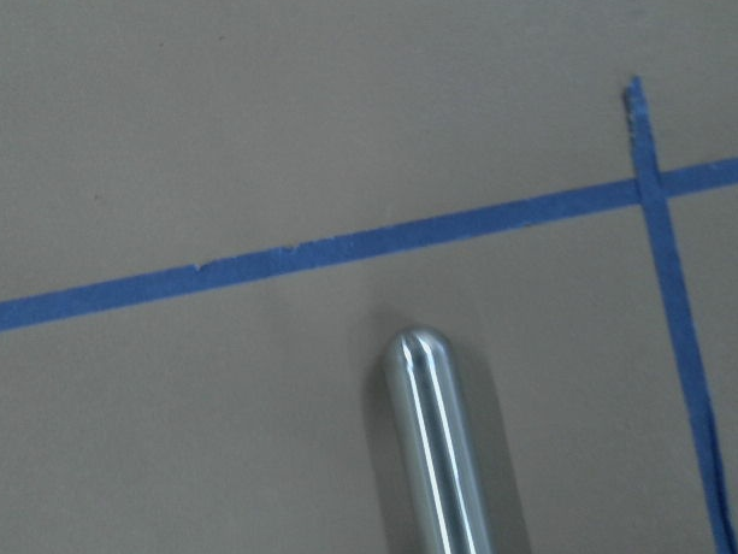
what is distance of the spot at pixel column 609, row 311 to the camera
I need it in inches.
8.1 in

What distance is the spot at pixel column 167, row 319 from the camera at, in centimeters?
19.7 cm

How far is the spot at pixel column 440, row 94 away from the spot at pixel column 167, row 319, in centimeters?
12.6 cm

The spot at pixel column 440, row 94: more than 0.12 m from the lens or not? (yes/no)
yes

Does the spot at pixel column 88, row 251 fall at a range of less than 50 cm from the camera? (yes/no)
yes

